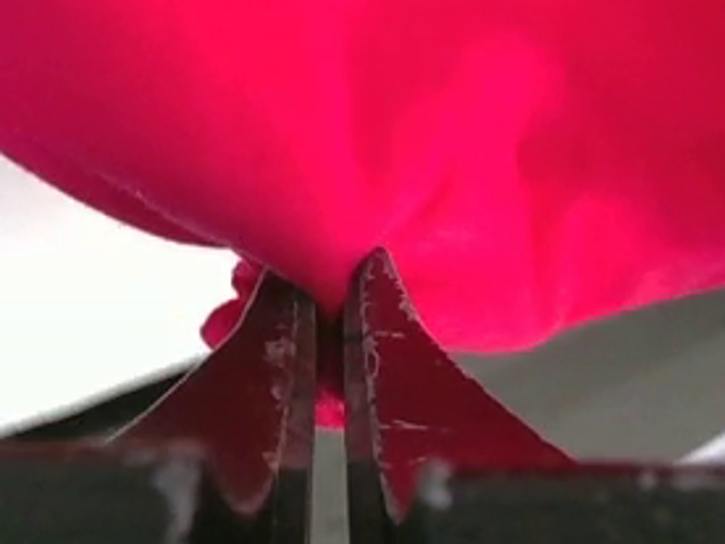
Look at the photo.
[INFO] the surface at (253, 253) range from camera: 0.141 meters
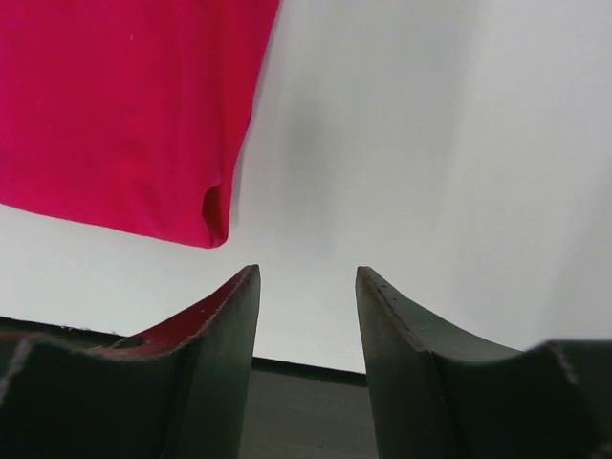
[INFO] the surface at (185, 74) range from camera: 0.205 meters
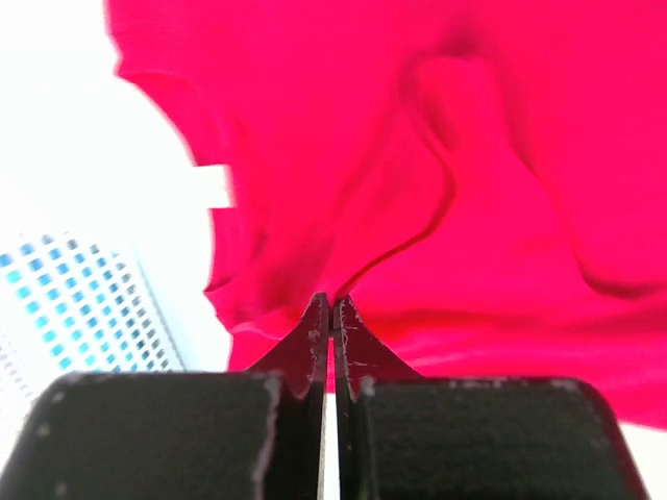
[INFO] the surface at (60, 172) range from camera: 0.308 meters
